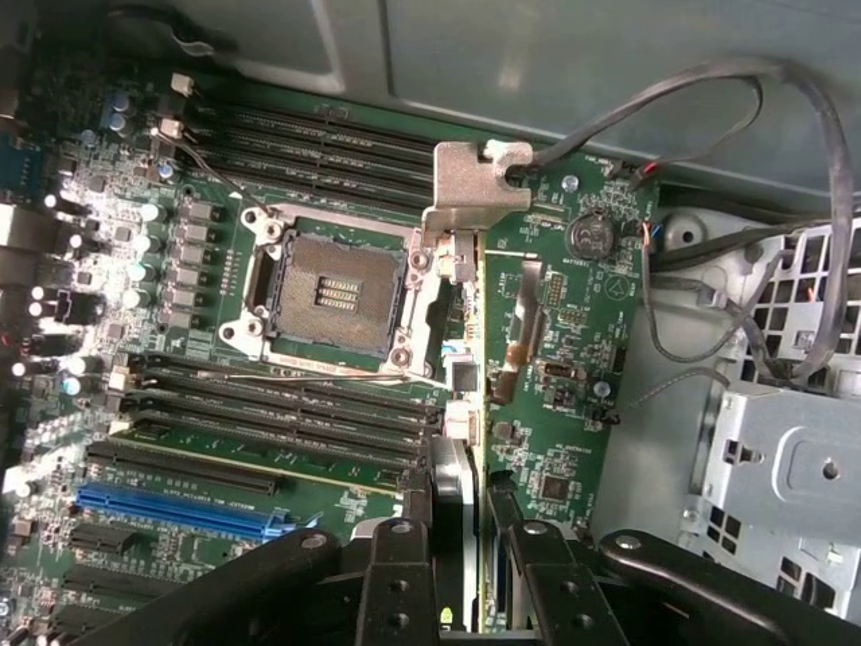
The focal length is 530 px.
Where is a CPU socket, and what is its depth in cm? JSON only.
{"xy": [328, 283], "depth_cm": 25.1}
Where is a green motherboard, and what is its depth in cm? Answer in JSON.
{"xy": [564, 335], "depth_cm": 25.7}
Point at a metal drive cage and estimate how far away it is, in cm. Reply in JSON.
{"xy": [789, 458], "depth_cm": 17.8}
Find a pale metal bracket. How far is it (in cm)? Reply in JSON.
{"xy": [474, 185], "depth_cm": 12.8}
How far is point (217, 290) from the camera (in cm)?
25.1
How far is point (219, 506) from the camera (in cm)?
25.5
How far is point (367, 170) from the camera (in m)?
0.250
